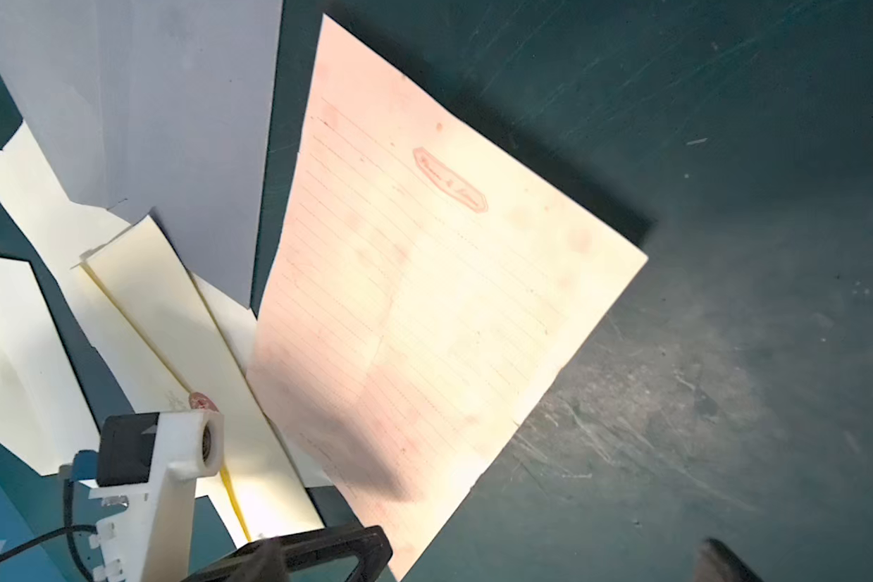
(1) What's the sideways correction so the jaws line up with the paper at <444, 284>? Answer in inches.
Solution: 0.6 to the left
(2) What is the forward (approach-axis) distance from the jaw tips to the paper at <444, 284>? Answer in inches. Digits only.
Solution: 4.7
